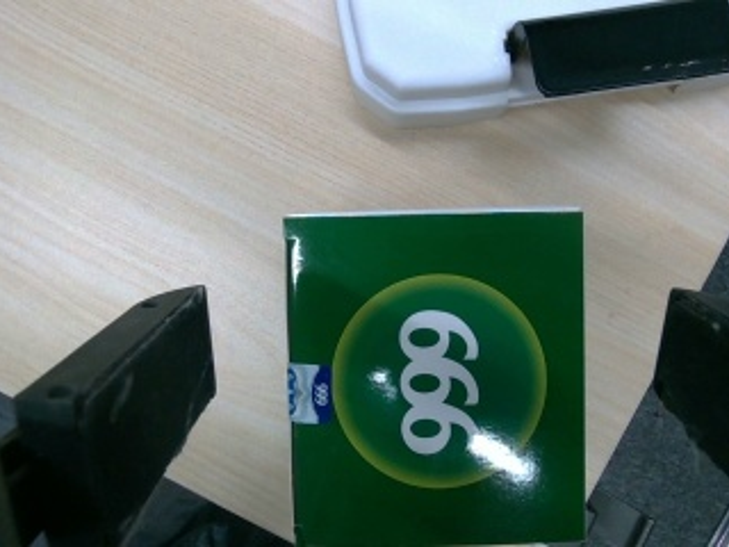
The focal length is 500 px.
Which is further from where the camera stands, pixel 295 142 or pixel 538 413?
pixel 295 142

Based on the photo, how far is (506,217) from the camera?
0.120 m

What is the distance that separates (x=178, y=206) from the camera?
8.03 inches

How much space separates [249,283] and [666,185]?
17.2cm

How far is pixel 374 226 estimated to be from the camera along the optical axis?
12.2 centimetres

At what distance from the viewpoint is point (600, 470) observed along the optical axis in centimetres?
19.6

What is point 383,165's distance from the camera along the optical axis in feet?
0.650

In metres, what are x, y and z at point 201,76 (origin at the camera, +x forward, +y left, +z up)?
(0.202, 0.065, 0.079)

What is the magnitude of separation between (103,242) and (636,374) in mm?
223

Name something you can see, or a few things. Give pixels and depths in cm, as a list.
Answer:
- green box [436, 374]: 12.3 cm

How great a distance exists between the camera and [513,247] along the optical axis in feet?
0.396

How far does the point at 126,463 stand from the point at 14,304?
0.181 m

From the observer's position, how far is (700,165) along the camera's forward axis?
0.624ft

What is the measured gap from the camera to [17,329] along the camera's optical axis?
0.210 metres

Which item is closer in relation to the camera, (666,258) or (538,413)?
(538,413)

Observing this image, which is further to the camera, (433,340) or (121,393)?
(433,340)

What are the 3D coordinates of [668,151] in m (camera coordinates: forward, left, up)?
(0.191, -0.122, 0.049)

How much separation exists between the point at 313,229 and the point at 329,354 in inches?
1.24
